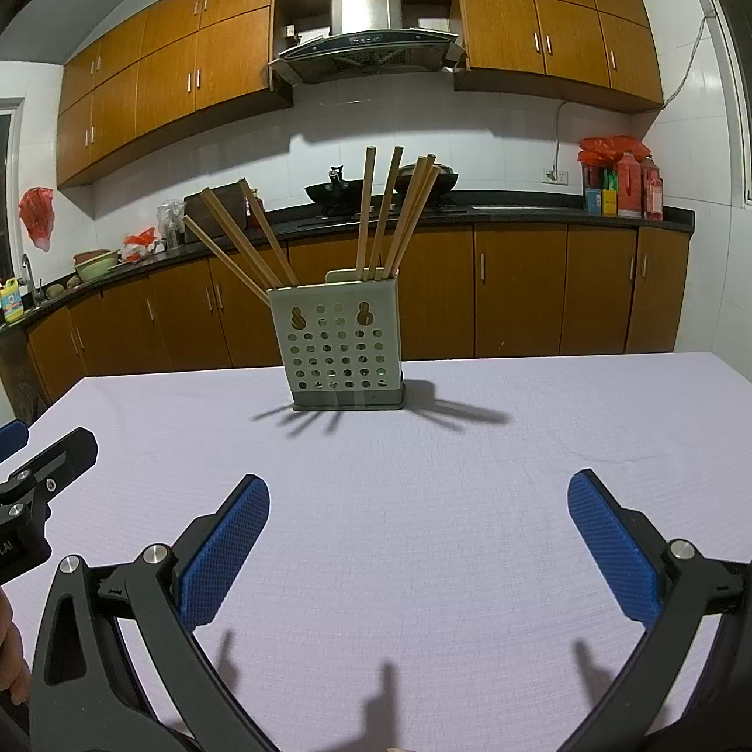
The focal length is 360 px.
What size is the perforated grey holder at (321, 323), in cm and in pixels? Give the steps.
Real size ≈ 15.9 cm
Opposite edges: (331, 271), (340, 410)
Size in the image = √((340 − 331)² + (410 − 271)²) = 139 px
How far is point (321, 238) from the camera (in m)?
1.363
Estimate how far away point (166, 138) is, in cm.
136.4
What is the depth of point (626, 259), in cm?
145.3
